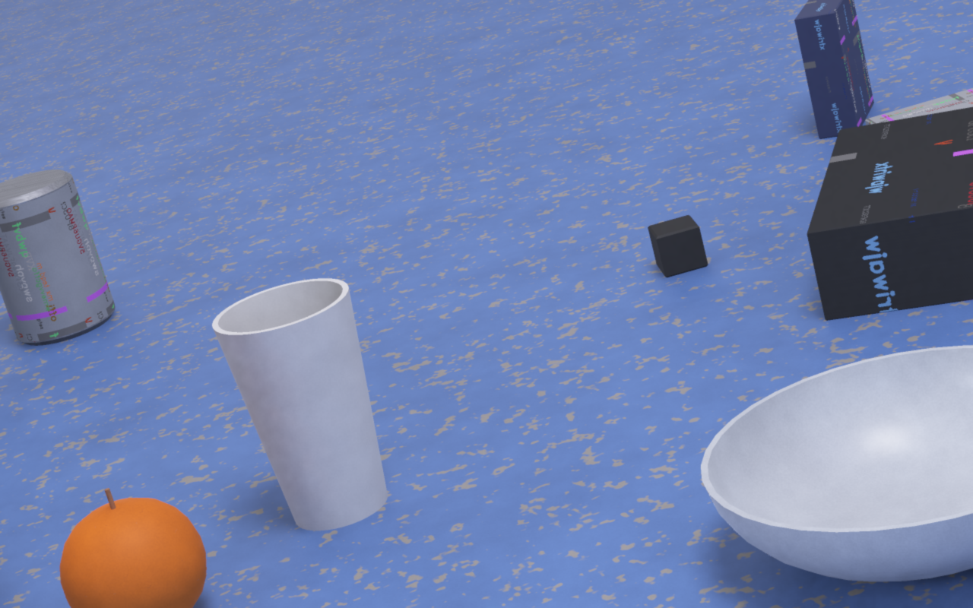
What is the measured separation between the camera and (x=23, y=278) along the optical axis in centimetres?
147.6

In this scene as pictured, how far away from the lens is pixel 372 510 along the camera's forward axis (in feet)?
3.504

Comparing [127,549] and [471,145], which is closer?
[127,549]

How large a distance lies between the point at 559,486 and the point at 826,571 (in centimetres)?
22.5

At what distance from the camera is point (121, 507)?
98.8 centimetres

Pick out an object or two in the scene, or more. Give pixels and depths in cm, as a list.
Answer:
- block (677, 245): 128.9 cm
- can (49, 261): 147.3 cm

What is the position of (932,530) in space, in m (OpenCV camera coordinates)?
(0.172, 0.087, 0.806)

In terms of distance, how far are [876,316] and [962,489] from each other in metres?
0.240

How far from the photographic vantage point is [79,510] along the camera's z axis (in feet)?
3.862

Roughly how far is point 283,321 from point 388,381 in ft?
0.568

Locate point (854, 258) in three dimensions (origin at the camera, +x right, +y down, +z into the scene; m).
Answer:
(0.200, -0.025, 1.143)

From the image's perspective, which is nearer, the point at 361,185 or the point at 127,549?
the point at 127,549

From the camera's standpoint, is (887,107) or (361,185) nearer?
(887,107)

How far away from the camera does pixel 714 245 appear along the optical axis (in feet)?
4.369

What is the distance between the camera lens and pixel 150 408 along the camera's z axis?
4.298ft

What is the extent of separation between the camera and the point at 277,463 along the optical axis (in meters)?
1.059

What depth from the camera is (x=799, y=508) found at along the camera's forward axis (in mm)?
931

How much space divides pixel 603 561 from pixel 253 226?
76.8 centimetres
